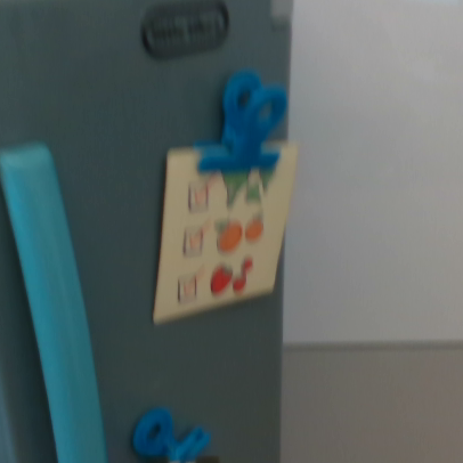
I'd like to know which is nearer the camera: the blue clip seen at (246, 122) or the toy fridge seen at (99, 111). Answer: Should be the toy fridge.
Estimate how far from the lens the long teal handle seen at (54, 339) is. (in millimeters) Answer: Close to 246 millimeters.
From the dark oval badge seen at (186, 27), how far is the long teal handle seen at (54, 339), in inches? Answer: Around 5.2 inches.
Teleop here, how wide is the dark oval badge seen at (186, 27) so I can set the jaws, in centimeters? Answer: 2.1 centimeters wide.
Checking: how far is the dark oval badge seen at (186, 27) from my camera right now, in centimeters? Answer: About 27.5 centimeters from the camera.
